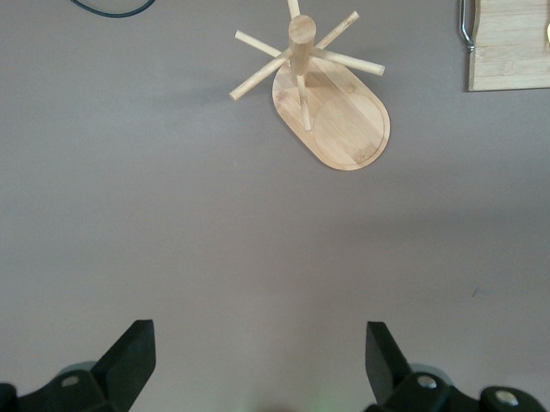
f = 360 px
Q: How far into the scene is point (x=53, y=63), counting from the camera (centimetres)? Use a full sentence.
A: The z-distance from the camera to point (x=53, y=63) is 60.7 centimetres.
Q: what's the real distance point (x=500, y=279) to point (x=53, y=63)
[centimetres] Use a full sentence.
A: The straight-line distance between point (x=500, y=279) and point (x=53, y=63) is 87.1 centimetres.
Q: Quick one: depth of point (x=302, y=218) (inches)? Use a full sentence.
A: In this image, the depth of point (x=302, y=218) is roughly 25.1 inches.
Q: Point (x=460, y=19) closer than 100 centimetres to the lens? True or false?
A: true
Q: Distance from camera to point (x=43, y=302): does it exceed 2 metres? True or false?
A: false
